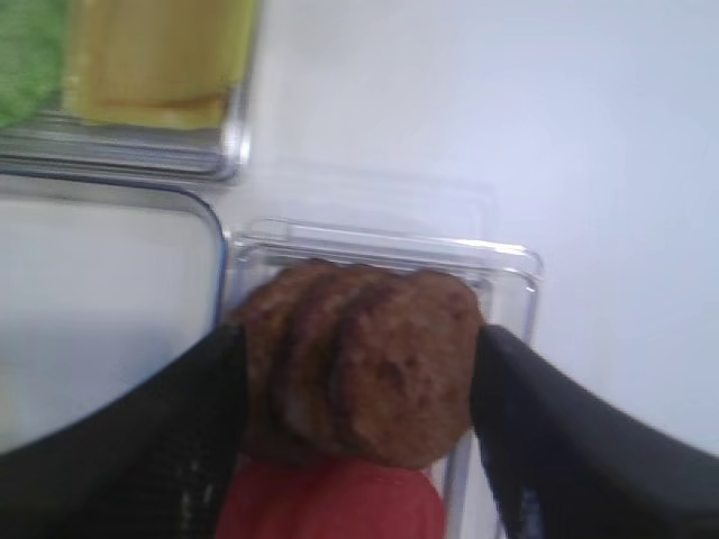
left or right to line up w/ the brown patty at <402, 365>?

right

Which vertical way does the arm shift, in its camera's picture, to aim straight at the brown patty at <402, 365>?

down

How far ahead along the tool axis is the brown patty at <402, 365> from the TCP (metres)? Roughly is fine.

0.09

